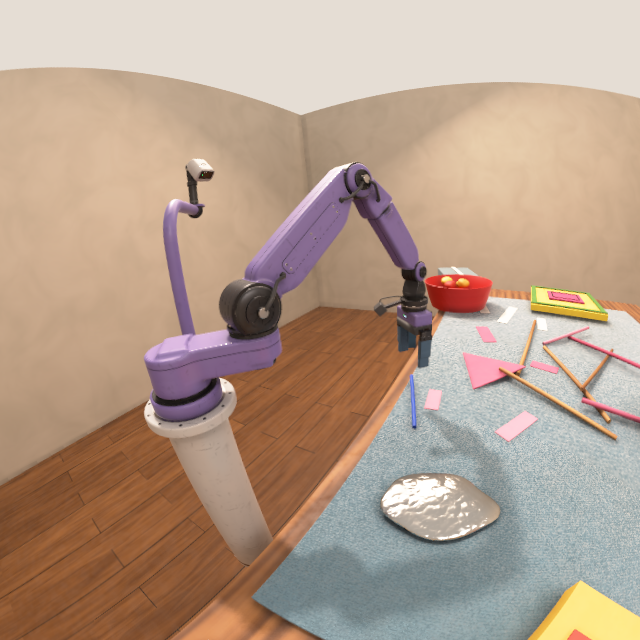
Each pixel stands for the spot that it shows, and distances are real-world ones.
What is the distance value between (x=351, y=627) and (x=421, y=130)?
3.91 m

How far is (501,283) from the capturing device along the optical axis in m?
2.98

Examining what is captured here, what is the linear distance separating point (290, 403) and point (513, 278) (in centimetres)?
279.0

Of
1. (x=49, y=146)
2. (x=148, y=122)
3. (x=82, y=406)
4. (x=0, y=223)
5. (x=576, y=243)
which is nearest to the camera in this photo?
(x=0, y=223)

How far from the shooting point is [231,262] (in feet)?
9.62

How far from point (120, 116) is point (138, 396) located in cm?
236.0

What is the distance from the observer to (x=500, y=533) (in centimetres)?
35.6

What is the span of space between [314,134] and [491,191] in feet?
8.04

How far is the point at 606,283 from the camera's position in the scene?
2226 millimetres

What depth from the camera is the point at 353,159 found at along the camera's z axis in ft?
11.25

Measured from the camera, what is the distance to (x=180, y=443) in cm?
41.6

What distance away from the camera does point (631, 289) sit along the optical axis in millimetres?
2034

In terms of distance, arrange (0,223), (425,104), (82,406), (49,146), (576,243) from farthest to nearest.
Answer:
(425,104) → (576,243) → (82,406) → (49,146) → (0,223)

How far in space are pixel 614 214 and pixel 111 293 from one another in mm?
4941

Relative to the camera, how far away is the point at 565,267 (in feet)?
8.16

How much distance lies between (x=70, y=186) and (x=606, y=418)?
300.3 cm

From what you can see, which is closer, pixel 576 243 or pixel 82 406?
pixel 82 406

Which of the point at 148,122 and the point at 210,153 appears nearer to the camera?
the point at 148,122

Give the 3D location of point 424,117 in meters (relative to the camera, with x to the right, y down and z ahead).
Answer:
(1.233, -2.390, 2.773)

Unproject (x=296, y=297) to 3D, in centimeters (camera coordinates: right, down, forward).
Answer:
(-31.6, -30.2, 395.8)

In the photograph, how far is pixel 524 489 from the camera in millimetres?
428

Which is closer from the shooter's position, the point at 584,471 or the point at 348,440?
the point at 584,471

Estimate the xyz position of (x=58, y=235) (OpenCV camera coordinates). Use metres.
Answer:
(-1.834, -0.593, 1.441)
